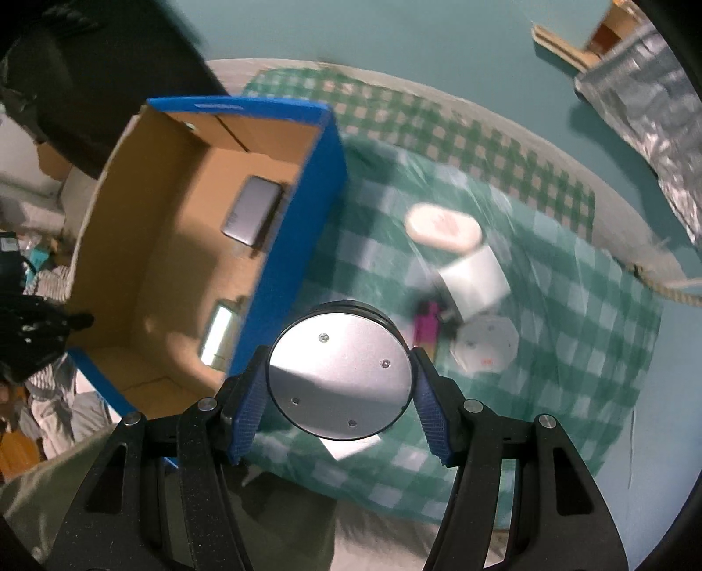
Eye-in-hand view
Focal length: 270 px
- what's the gap in depth from the spot at (380, 415) to the spot at (226, 131)
In cm, please. No need to be exact.
- 13 cm
- Find the real distance, not the image one, between the spot at (328, 362) and the spot at (418, 345). In cm, please. No need to be exact.
- 16 cm
- Depth to the spot at (510, 483), please. In cm, please. No need to be exact.
- 21 cm
- depth from camera for the spot at (224, 305)
In cm, please. No need to be exact.
- 24 cm
- The spot at (418, 345) is how far from the camera, in cm? No need to be exact.
- 24 cm
